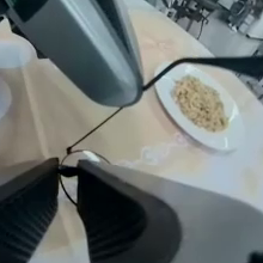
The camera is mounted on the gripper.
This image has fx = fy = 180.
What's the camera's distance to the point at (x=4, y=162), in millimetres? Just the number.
119
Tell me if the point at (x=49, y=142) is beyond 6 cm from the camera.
Yes.
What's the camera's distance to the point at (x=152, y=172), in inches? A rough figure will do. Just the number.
7
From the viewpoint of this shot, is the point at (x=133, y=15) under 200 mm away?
No.
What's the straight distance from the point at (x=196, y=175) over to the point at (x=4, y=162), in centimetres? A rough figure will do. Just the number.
18
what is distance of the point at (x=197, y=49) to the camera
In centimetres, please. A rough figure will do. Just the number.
40
